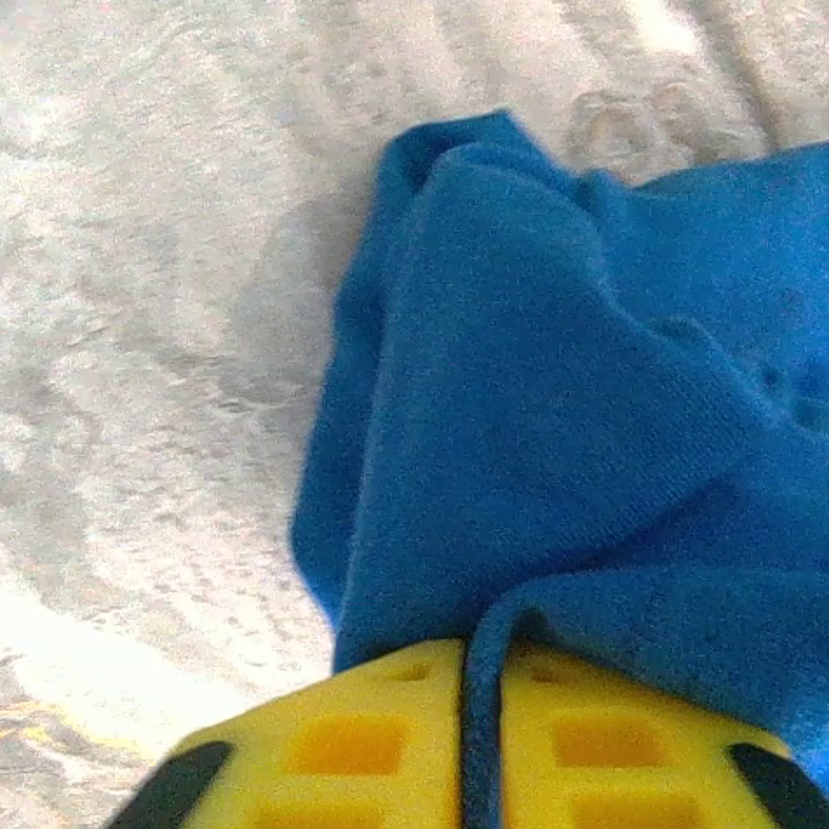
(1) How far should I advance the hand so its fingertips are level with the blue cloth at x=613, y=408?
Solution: 0.022 m
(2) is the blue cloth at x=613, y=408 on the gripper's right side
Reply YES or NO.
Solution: YES
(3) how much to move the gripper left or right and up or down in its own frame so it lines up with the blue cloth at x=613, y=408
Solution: 0.019 m right / 0.030 m up
